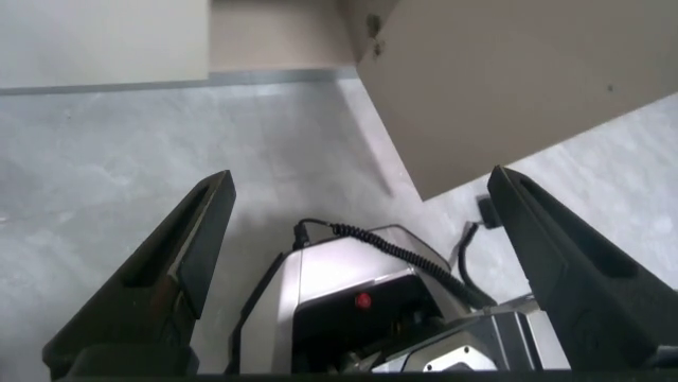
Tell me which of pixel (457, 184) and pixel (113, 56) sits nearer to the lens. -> pixel (113, 56)
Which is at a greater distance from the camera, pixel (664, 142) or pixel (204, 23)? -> pixel (664, 142)
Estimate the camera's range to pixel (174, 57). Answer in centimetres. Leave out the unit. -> 66.1
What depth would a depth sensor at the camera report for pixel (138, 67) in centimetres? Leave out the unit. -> 65.9
